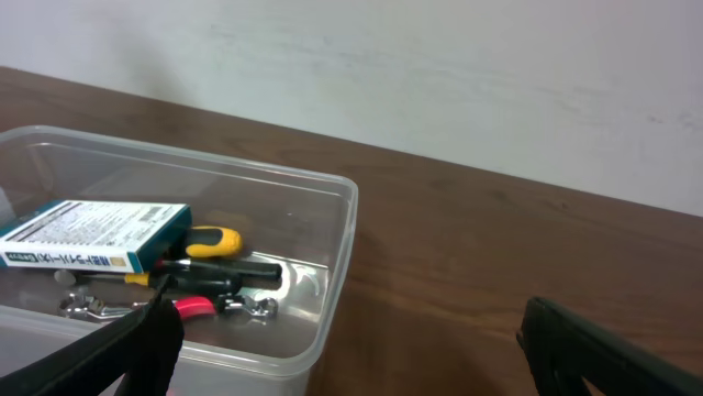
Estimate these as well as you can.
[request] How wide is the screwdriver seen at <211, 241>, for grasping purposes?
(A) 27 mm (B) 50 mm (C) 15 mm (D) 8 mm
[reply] A
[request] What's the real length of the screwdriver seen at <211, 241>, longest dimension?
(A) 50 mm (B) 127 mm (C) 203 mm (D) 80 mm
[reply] A
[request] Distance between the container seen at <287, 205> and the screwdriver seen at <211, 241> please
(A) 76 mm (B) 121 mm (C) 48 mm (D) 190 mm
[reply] A
